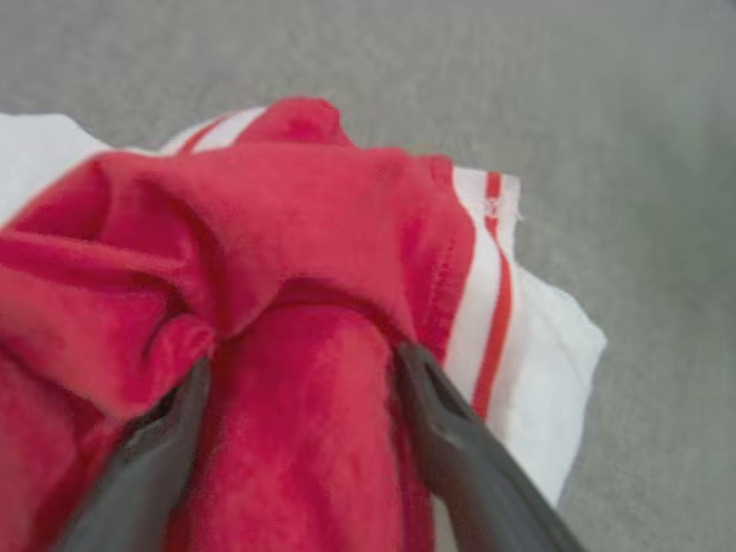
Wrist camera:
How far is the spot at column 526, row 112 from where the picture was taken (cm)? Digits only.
22.8
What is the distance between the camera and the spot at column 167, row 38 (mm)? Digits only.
185
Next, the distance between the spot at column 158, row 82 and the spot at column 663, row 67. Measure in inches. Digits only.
10.6
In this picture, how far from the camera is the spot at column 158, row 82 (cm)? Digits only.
17.4
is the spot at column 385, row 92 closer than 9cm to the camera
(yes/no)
no
